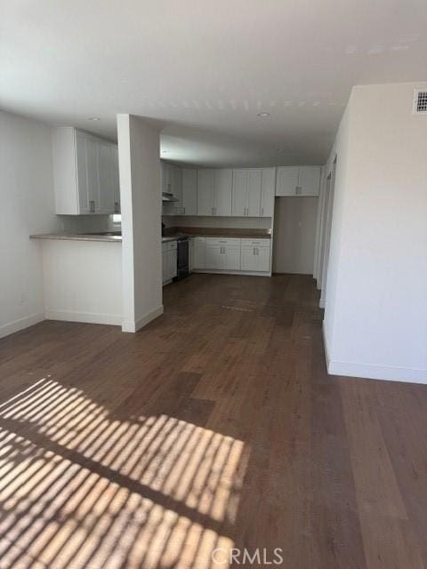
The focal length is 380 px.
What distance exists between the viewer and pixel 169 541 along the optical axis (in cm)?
168

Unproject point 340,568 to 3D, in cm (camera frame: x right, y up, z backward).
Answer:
(52, -118, -156)

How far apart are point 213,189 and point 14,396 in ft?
22.2

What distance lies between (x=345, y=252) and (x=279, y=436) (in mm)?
1663

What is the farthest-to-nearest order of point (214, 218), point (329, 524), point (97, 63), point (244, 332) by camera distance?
point (214, 218), point (244, 332), point (97, 63), point (329, 524)

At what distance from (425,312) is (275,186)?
5740 millimetres

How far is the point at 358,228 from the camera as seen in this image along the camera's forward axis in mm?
3201

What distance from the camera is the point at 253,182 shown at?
8.50m

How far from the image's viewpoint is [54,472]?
6.89ft

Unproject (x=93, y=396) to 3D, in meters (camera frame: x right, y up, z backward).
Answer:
(-0.95, -0.88, -2.99)

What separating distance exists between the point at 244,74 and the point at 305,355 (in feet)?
8.68

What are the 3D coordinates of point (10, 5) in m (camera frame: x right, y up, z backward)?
(-1.05, 1.44, -1.95)

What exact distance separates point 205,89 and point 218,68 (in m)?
0.46

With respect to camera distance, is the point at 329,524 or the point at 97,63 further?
the point at 97,63

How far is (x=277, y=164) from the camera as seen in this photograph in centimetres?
796

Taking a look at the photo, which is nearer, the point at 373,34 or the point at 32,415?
the point at 373,34

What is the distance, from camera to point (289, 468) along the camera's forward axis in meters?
2.17

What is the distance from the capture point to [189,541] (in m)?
1.68

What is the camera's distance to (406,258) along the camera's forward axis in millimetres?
3145

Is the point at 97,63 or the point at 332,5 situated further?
the point at 97,63

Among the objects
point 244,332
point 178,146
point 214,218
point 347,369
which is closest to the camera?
point 347,369

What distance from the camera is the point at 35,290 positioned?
479 centimetres

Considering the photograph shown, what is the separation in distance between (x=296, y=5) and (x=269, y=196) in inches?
261
